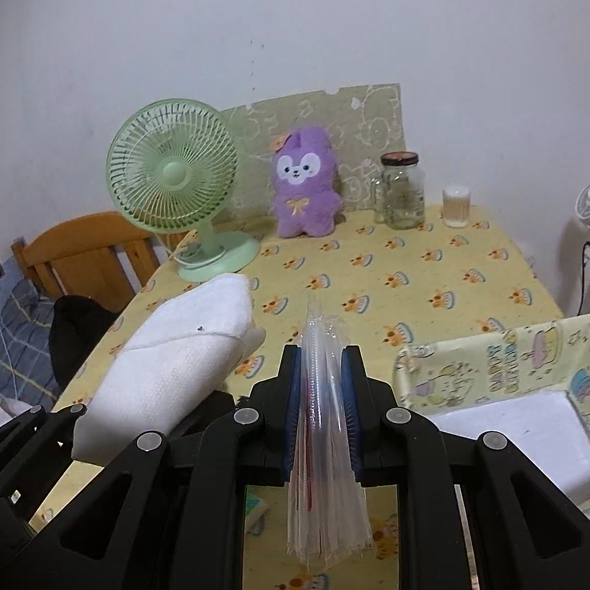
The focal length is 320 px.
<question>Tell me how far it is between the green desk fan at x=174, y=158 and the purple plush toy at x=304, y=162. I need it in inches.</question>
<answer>10.3 inches</answer>
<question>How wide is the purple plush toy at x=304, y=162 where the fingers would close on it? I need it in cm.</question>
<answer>11.9 centimeters</answer>
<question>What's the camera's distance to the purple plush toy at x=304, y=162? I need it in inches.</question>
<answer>22.8 inches</answer>
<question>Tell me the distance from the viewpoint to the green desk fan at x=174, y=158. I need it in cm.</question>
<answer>39.6 centimeters</answer>
